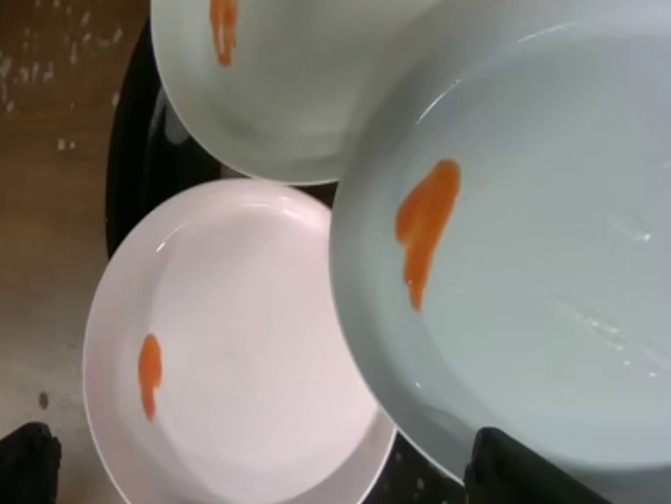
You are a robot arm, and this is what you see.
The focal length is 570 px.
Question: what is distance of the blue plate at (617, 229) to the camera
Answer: Somewhere near 226 millimeters.

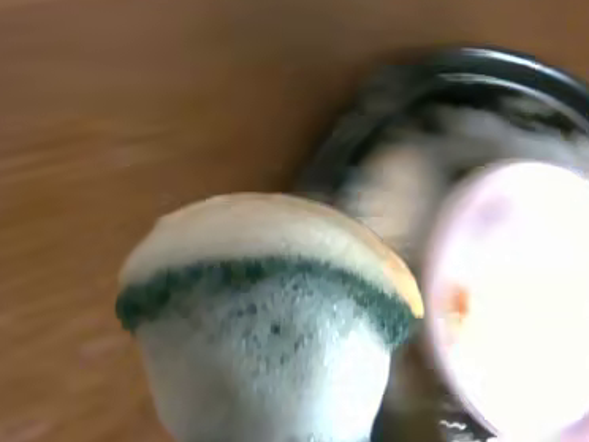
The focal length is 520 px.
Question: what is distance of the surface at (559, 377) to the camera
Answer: Somewhere near 349 millimeters.

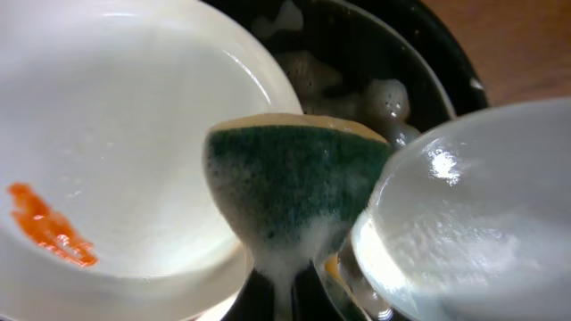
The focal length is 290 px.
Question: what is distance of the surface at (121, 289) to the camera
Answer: Somewhere near 171 millimeters.

